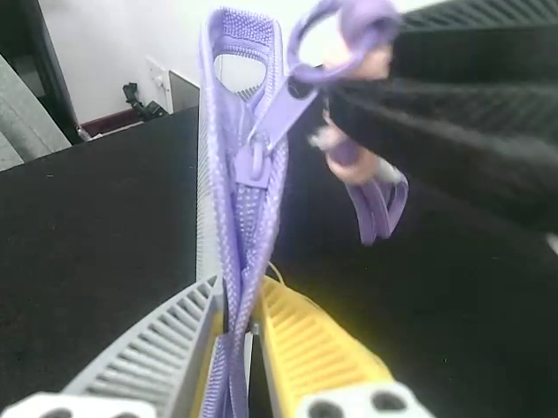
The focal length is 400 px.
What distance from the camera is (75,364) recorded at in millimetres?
279

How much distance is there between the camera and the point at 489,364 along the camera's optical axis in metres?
0.280

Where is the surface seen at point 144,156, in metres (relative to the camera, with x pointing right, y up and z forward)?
(-0.151, 0.059, 0.450)

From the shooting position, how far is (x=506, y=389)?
0.267 metres

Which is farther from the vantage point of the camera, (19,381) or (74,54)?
(74,54)

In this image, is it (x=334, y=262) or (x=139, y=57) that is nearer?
(x=334, y=262)

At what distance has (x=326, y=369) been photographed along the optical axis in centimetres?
8.8

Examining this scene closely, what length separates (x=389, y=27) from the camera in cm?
10.7

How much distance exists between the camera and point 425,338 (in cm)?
29.3

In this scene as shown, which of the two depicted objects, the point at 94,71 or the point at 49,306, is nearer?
the point at 49,306

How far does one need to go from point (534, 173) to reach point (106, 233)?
35.7 centimetres

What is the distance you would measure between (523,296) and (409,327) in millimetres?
98

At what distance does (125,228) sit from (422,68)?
0.322 meters

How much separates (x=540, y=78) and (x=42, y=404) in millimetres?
129

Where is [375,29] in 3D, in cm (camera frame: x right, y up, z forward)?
(2.5, 4.7, 10.6)

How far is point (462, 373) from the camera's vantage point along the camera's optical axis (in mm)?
275

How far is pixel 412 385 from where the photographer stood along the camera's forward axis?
0.882 feet
